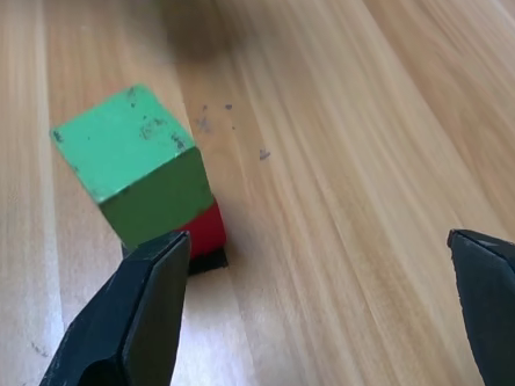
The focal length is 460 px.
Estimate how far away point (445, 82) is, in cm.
27.9
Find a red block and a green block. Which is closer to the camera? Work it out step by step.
Red block: pixel (205, 230), depth ≈ 20.2 cm
Green block: pixel (133, 160), depth ≈ 15.5 cm
Compare the depths: 15.5 < 20.2
Closer to the camera: green block
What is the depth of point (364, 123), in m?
0.262
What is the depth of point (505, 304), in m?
0.094
